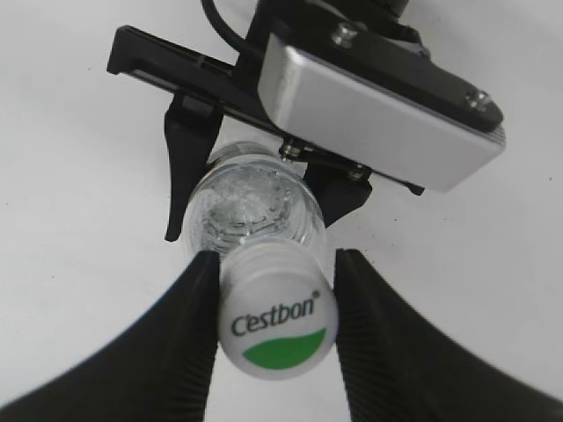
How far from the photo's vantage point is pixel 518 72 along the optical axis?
28.9 centimetres

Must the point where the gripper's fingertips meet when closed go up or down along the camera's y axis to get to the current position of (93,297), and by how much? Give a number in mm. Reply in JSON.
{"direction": "down", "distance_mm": 44}

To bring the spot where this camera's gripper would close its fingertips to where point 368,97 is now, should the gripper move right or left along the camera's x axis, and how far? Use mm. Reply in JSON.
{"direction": "right", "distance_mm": 25}

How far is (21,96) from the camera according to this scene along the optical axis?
0.261 metres

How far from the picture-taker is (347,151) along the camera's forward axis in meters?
0.137

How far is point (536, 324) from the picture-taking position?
1.083ft

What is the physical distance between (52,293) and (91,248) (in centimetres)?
4.1

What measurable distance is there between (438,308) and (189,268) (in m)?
0.263

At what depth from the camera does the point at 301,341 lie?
0.115 m

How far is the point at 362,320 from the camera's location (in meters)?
0.090

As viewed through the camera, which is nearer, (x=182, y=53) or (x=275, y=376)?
(x=275, y=376)

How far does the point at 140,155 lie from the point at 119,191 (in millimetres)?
27

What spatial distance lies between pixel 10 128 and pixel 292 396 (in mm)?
263

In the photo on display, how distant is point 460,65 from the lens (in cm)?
28.5

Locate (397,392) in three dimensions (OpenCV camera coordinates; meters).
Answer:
(0.017, 0.030, 0.066)

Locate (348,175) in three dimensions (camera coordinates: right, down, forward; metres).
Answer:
(0.033, -0.010, 0.217)

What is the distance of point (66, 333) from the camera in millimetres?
295

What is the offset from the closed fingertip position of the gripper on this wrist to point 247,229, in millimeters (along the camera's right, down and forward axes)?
(-13, -12, 48)

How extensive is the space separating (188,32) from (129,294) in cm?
17.5

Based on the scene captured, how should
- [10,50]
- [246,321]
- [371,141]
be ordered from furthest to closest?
[10,50]
[371,141]
[246,321]

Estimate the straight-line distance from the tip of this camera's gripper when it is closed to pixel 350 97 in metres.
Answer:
0.057

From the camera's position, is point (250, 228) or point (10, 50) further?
point (10, 50)

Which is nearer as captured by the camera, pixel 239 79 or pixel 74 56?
pixel 239 79

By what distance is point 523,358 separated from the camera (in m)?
0.336

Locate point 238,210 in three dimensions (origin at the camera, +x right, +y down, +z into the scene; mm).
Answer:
(-18, 6, 171)

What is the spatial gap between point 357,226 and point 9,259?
23.0 centimetres

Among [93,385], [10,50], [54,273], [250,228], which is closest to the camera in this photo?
[93,385]
